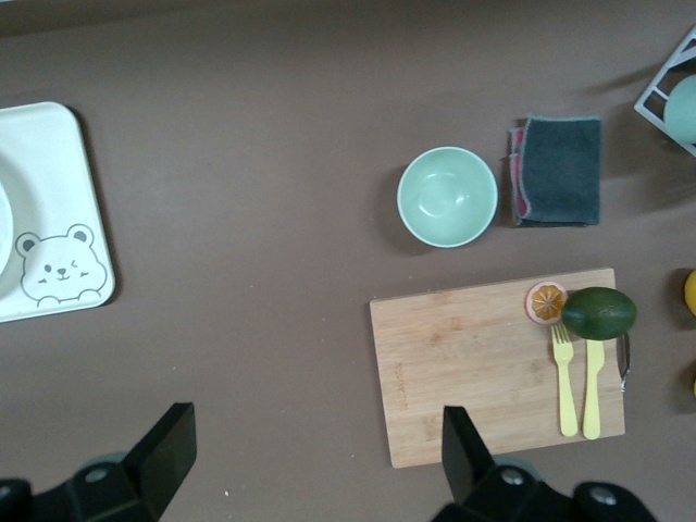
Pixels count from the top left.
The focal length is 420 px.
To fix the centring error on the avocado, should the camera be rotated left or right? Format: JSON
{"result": "right"}

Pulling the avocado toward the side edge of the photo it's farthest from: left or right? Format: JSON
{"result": "left"}

